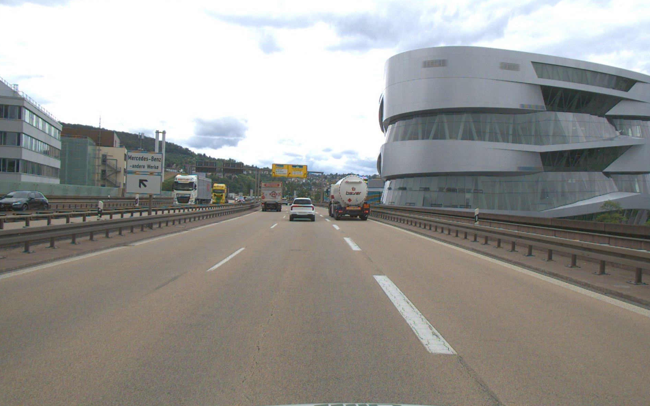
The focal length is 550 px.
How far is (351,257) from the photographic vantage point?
1508cm

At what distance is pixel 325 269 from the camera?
40.7 ft

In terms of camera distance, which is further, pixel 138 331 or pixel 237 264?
pixel 237 264

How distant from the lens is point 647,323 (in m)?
7.25

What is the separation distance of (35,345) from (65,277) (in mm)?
5135

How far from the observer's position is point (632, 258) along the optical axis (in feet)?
33.2

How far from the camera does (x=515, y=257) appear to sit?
1479cm

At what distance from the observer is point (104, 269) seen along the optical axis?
1191cm

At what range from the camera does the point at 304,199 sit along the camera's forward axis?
3958 cm

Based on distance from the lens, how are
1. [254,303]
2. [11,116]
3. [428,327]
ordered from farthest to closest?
[11,116]
[254,303]
[428,327]

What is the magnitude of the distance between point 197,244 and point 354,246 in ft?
17.4

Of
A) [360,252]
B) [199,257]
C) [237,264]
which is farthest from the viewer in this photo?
[360,252]

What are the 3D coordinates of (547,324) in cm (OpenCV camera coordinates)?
(287, 149, 712)

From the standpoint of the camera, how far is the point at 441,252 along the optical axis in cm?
1682

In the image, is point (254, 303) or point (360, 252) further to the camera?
point (360, 252)

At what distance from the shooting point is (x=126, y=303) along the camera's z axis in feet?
26.6

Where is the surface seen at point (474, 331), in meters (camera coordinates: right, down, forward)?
(1.80, 1.48, 6.65)

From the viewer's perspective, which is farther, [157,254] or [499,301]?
[157,254]

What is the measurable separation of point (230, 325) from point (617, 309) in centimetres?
566

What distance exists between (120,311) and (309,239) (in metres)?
14.5

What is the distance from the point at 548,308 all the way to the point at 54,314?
699 centimetres

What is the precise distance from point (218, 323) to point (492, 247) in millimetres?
12963

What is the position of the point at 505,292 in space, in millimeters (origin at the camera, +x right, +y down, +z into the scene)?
(3151, 1483, 9622)
